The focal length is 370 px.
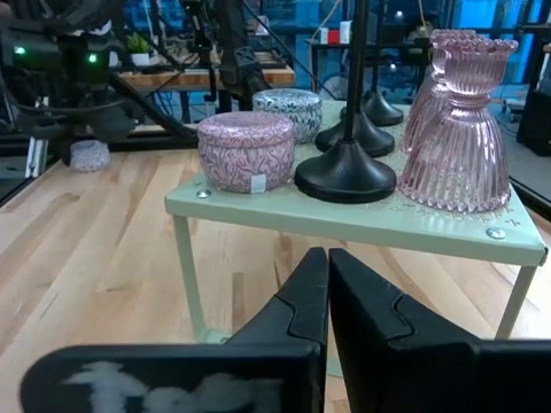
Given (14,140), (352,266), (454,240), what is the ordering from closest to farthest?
1. (352,266)
2. (454,240)
3. (14,140)

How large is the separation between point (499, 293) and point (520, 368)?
37.1cm

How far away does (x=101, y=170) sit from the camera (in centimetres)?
65.5

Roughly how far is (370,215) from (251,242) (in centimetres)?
24.8

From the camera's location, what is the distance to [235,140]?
22.2cm

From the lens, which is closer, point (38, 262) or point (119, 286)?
point (119, 286)

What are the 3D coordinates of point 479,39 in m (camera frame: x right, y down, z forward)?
(0.111, -0.091, 0.196)

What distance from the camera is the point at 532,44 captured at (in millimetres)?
3644

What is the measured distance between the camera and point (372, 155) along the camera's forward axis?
0.289 metres

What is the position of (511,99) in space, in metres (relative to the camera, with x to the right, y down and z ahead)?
(2.524, -1.149, 3.832)

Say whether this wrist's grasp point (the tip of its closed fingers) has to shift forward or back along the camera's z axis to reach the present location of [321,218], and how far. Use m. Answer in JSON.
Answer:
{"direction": "forward", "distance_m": 0.102}

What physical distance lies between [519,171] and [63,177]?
302.3 cm

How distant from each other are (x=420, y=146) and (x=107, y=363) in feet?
0.739

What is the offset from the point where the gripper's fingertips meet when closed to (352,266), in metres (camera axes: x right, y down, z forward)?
(0.001, -0.004, -0.017)

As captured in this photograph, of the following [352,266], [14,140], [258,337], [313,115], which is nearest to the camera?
[258,337]

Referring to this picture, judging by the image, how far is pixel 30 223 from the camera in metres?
0.495

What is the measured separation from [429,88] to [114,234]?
390 mm

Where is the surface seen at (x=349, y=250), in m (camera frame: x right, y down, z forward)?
(0.084, 0.050, 0.420)

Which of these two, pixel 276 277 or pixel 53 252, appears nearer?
pixel 276 277

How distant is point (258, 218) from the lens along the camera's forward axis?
0.730 ft

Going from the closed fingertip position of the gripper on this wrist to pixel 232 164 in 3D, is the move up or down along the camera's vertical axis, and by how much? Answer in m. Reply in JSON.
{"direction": "up", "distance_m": 0.044}

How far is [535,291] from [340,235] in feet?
0.861

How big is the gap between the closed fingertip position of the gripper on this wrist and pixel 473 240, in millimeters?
115

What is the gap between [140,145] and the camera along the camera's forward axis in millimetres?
742

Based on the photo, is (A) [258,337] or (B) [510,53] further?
(B) [510,53]

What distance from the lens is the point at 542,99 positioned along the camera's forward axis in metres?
2.948

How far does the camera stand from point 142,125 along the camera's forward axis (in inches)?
32.37
